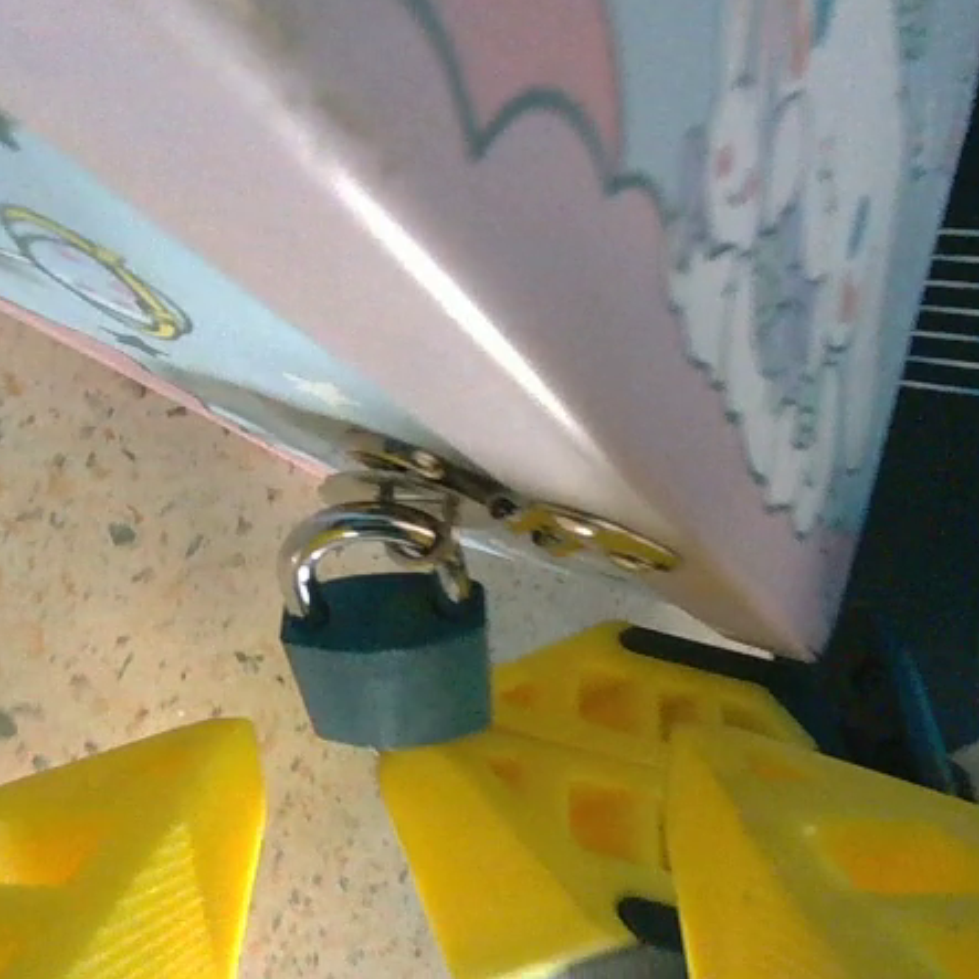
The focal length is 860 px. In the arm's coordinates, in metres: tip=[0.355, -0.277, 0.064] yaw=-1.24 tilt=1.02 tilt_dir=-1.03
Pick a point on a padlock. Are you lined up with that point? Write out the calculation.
Padlock: pixel (390, 648)
Going straight down, the gripper lands at: (153, 638)
Offset right in the picture: about 0.000 m
Offset up in the picture: about 0.012 m
Picture right, in the arm's axes = (cos(yaw), sin(yaw)) = (cos(-1.24), sin(-1.24)) = (0.325, -0.946)
Picture up, in the arm's axes = (-sin(yaw), cos(yaw)) = (0.946, 0.325)
Move = offset right * picture right + offset up * picture up = 0.000 * (0.325, -0.946) + 0.012 * (0.946, 0.325) = (0.011, 0.004) m
New position = tip + move = (0.355, -0.277) + (0.011, 0.004) = (0.366, -0.273) m
Length of the move = sqrt(0.011^2 + 0.004^2) = 0.012 m
Lined up (within 0.02 m)? 0.012 < 0.02, so yes
